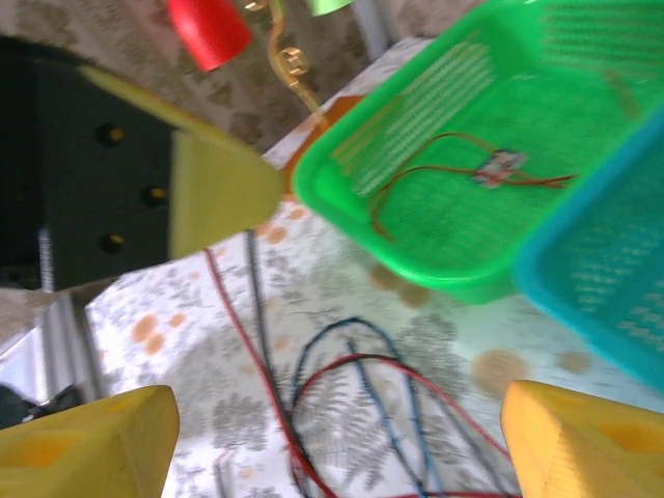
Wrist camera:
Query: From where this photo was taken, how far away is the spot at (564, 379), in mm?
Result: 295 millimetres
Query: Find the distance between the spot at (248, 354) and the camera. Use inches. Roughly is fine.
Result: 17 inches
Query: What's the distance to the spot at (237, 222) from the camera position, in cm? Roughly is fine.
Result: 12 centimetres
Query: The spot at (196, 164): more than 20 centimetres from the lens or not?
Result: nope
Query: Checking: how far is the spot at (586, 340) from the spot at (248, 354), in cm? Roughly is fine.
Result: 32 centimetres
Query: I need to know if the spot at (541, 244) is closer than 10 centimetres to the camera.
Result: nope
